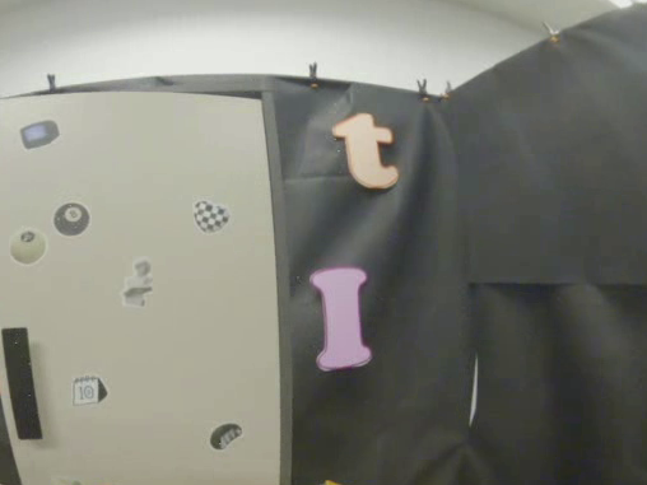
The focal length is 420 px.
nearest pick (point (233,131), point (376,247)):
point (233,131)
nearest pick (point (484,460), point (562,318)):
point (562,318)
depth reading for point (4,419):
77 centimetres
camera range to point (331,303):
117 centimetres
